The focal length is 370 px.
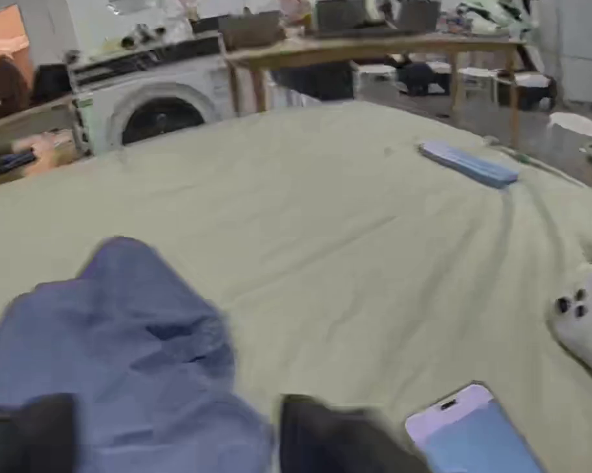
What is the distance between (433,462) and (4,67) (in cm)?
167.1

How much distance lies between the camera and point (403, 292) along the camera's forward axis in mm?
340

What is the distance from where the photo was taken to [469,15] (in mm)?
3419

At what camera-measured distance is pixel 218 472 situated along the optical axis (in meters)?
0.176

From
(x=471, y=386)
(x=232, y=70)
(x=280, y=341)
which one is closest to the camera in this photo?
(x=471, y=386)

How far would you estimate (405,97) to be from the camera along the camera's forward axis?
12.938 ft

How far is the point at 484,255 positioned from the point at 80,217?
576 mm

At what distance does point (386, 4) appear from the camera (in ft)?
14.771

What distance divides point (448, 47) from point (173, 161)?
1.429 m

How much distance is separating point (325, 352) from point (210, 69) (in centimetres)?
125.6

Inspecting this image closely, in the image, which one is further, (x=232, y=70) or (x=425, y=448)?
(x=232, y=70)

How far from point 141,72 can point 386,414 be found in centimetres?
132.8

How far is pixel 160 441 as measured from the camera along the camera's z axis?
195 mm

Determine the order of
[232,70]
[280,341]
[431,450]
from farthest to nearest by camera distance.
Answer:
[232,70]
[280,341]
[431,450]

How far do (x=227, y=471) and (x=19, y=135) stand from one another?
160.1 centimetres

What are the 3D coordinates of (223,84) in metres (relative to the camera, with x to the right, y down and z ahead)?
(-0.250, -0.581, 1.311)

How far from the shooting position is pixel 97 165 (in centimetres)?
81.7

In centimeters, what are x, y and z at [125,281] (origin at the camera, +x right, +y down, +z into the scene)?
(-17.0, 4.6, 34.2)

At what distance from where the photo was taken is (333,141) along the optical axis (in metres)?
0.742

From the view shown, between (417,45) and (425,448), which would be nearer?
(425,448)

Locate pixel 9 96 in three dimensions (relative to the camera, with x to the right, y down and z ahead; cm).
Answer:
(-107.2, -57.4, 105.7)

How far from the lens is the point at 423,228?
0.436m

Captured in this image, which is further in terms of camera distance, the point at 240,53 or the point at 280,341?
the point at 240,53
